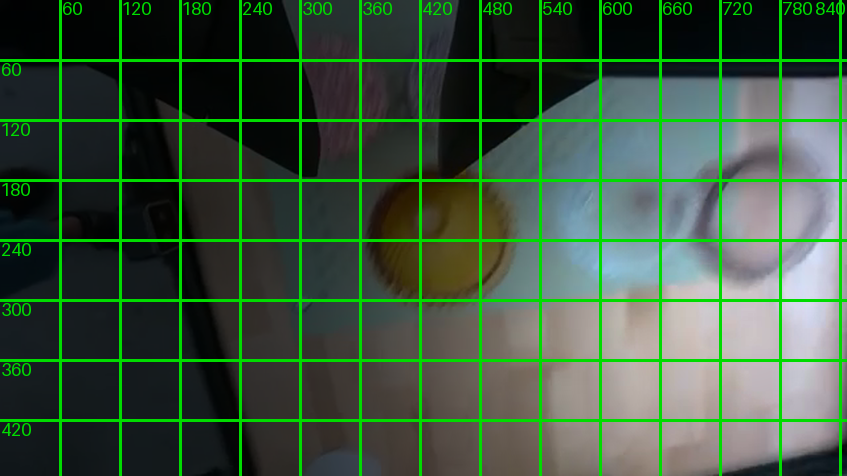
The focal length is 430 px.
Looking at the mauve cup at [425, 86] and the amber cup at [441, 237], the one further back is the mauve cup.
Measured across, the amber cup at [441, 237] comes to 0.068 meters.
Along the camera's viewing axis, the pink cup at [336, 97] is 0.223 meters out.
